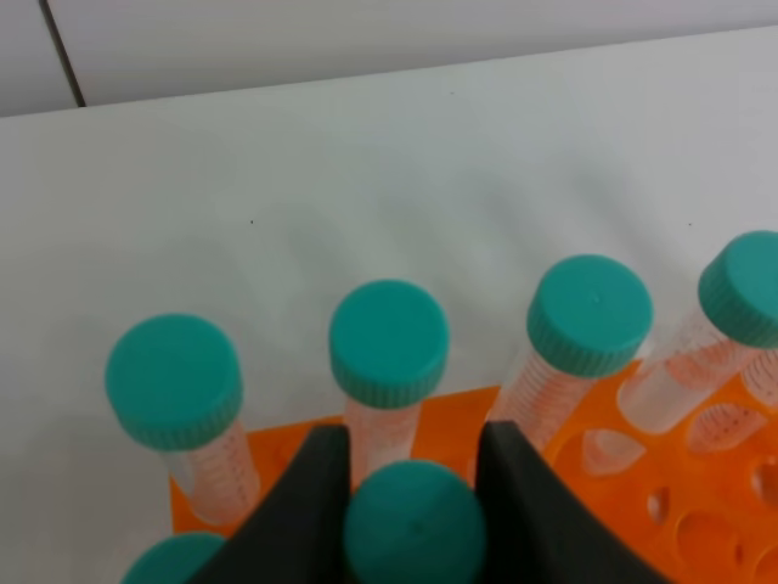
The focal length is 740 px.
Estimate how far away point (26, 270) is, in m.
0.25
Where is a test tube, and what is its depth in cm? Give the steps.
Location: (413, 527)
Edge pixels: (344, 521), (483, 521)
Apparent size = 483 - 344 = 139 px
Physical size ≈ 1.9 cm
Distance = focal length · physical size / apparent size = 740 · 1.9 / 139 = 10.1 cm
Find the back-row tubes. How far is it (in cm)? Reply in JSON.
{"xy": [389, 344], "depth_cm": 11.7}
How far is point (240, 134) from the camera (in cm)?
29.3
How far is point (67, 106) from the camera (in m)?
0.30
